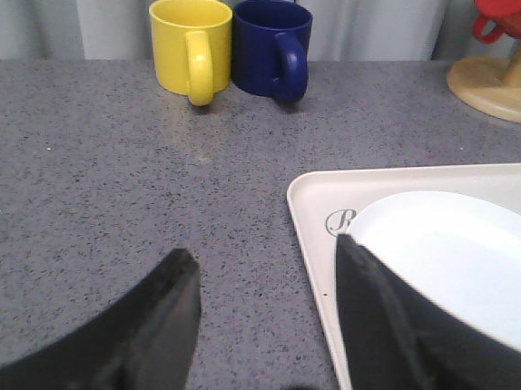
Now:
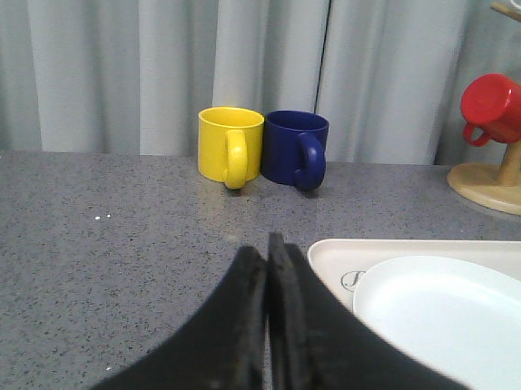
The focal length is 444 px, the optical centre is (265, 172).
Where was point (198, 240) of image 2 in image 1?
[158, 178]
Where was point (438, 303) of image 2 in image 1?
[435, 246]
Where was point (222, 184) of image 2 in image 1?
[186, 98]
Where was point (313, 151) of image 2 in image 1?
[293, 57]
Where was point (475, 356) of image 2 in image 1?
[474, 314]
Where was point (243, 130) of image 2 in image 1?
[206, 30]
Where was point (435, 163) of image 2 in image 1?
[433, 57]
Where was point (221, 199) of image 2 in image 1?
[186, 120]
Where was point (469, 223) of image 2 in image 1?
[470, 137]
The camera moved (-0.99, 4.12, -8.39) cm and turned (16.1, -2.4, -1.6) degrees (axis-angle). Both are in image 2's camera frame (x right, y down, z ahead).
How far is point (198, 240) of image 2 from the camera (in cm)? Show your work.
Same point in image 1: (158, 178)
Lens distortion: small
Without the rotation = (158, 178) rotated by (-16.1, 2.4, 1.6) degrees = (171, 303)
Parallax in y = 303 - 240 = 63 px
Pixels from centre = 303 - 172 = 131 px
Depth = (focal length * move down - pixels from centre * move ahead) / parallax = (444 * 4.12 - 131 * (-8.39)) / 63 = (1829.28 - (-1099.09)) / 63 = 2928.37 / 63 = 46.5 cm
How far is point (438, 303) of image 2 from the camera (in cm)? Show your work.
Same point in image 1: (435, 246)
Lens distortion: small
Without the rotation = (435, 246) rotated by (-16.1, 2.4, 1.6) degrees = (470, 393)
Parallax in y = 393 - 303 = 90 px
Pixels from centre = 393 - 172 = 221 px
Depth = (focal length * move down - pixels from centre * move ahead) / parallax = (444 * 4.12 - 221 * (-8.39)) / 90 = (1829.28 - (-1854.19)) / 90 = 3683.47 / 90 = 40.9 cm
